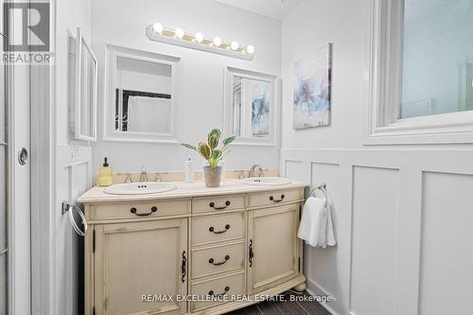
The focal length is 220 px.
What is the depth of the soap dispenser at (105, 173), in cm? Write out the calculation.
Edges: (105, 157), (105, 186)
Physical span ~ 20.1 cm
Apparent span = 186 - 157 = 29 px
Depth = focal length * physical span / apparent span = 220 * 20.1 / 29 = 152.5 cm
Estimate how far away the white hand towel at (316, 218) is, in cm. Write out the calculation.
Edges: (316, 197), (316, 247)
Physical span ~ 34.6 cm
Apparent span = 247 - 197 = 50 px
Depth = focal length * physical span / apparent span = 220 * 34.6 / 50 = 152.2 cm
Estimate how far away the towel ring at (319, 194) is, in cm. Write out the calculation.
Edges: (325, 184), (325, 203)
Physical span ~ 14.2 cm
Apparent span = 203 - 184 = 19 px
Depth = focal length * physical span / apparent span = 220 * 14.2 / 19 = 164.4 cm
